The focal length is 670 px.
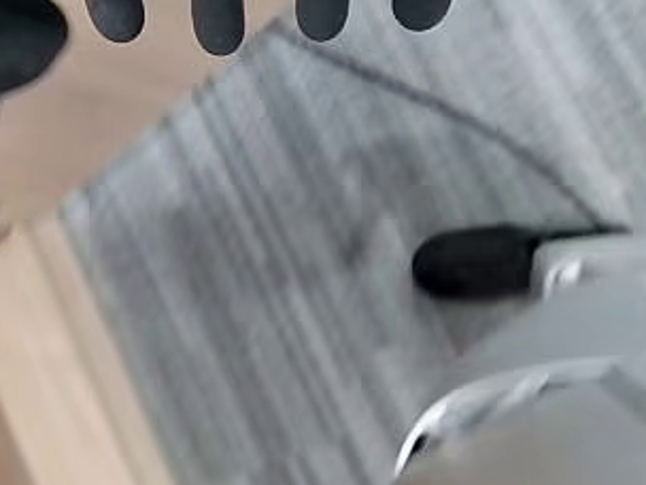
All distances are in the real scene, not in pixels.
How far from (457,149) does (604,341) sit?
500mm

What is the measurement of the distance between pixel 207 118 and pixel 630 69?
14.91 inches

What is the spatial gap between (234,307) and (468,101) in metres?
0.30

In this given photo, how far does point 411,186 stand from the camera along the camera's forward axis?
0.66m

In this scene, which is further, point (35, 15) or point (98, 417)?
point (98, 417)

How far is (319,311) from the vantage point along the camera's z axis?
2.260 feet

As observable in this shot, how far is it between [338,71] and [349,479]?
39.8cm

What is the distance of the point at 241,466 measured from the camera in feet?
2.37

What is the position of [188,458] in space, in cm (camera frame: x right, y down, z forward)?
(-14.6, 23.0, 73.1)

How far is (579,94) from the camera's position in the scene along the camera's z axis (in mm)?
630

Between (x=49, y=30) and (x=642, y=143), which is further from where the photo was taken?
(x=642, y=143)

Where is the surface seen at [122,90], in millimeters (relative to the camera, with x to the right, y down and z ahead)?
(-170, -130, 548)

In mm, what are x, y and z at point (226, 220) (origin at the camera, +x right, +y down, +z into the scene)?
(-101, -23, 695)

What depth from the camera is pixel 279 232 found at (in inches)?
27.02

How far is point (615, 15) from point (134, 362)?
1.854 ft

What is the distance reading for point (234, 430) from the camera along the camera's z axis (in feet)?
2.36

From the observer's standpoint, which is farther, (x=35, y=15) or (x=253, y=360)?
(x=253, y=360)

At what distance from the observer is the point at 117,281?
2.373 feet

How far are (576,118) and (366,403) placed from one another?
12.68 inches

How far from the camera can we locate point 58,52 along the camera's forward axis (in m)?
0.07

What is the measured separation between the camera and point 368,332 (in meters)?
0.68
